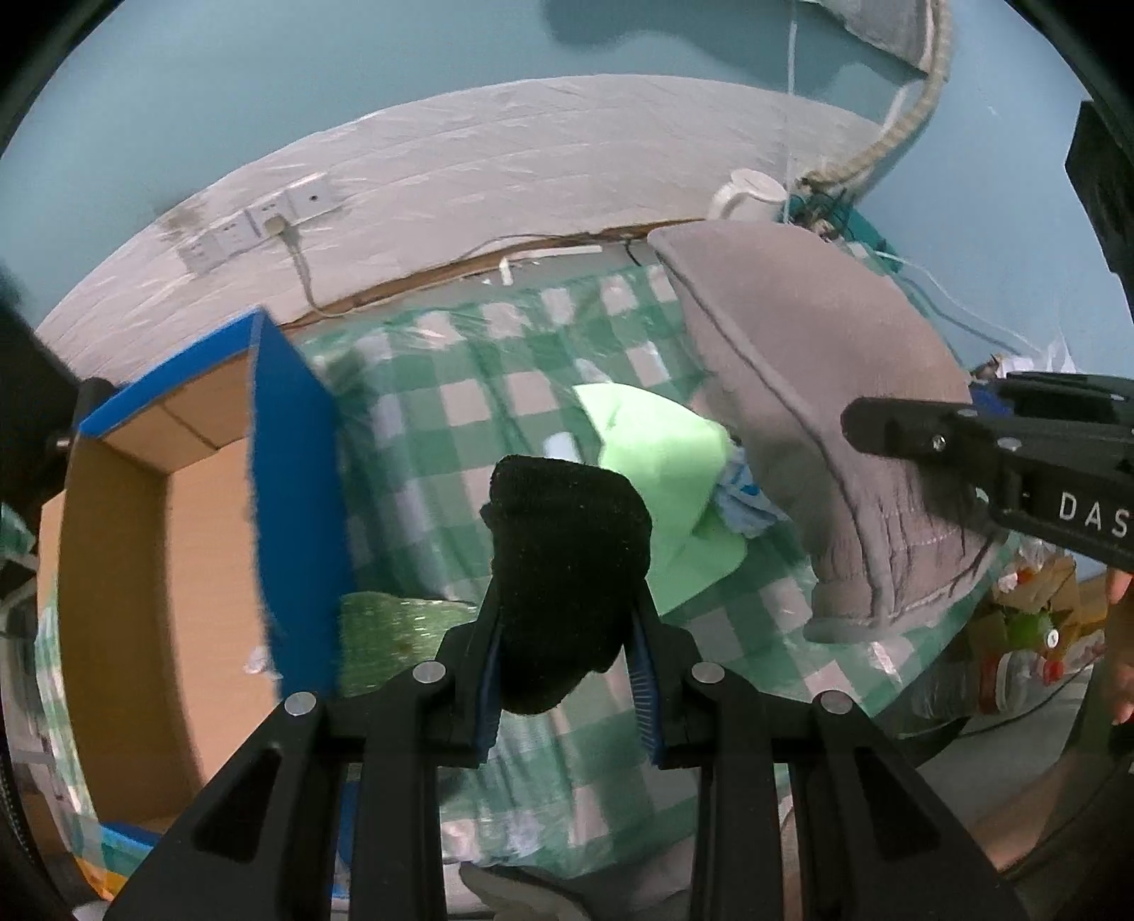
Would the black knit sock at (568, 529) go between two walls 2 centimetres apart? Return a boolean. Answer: False
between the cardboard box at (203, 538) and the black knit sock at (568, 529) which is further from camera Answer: The cardboard box
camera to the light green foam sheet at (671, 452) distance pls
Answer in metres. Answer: About 0.277 metres
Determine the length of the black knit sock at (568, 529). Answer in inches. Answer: About 2.1 inches
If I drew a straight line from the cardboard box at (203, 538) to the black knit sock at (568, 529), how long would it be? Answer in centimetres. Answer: About 33.5 centimetres
